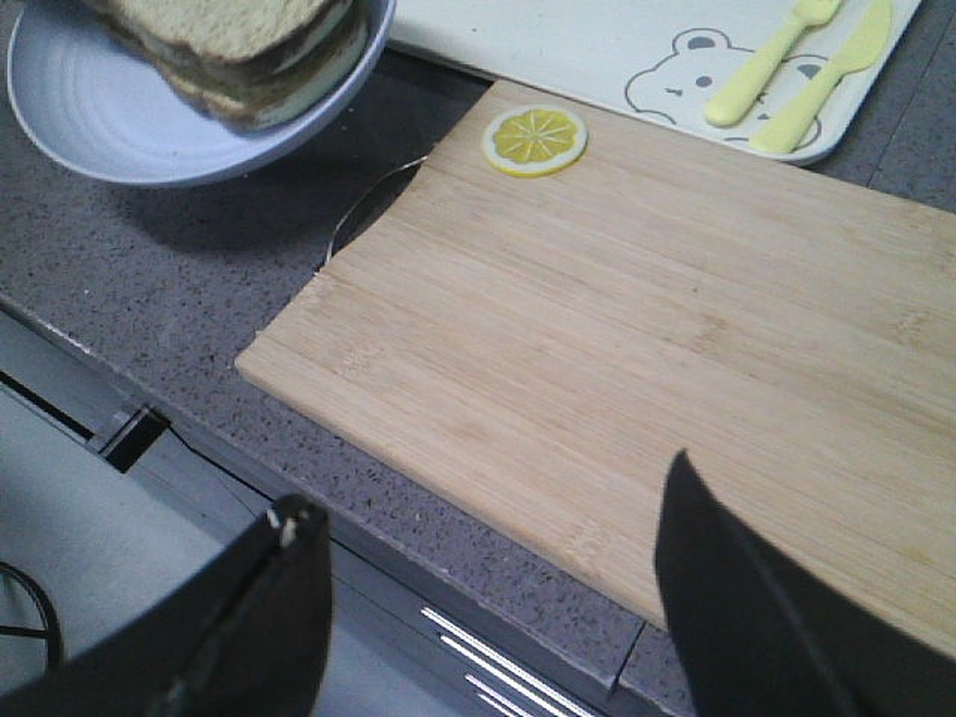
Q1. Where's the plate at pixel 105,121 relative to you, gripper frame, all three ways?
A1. Along the gripper's own axes, the plate at pixel 105,121 is offset from the fingertips by 21.4 cm left, 4.0 cm up and 33.7 cm forward.

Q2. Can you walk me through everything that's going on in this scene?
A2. A light wooden board lies on a dark counter, with a small lemon-slice piece near one corner. Behind it are a pale bluish dish holding bread and a white tray with a cartoon bear face and yellow utensils. Two dark, blurry gripper fingers reach in from the bottom of the view.

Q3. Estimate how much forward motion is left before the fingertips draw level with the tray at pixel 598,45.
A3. The forward offset of the tray at pixel 598,45 from the gripper's fingertips along the tool axis is 42.1 cm.

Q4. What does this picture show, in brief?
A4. A robot gripper's view of a counter with a wooden board, a lemon-slice piece, a dish of bread, and a white tray with yellow utensils.

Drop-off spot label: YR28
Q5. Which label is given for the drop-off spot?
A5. The drop-off spot is labelled YR28.

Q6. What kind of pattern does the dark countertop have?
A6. Small light speckles

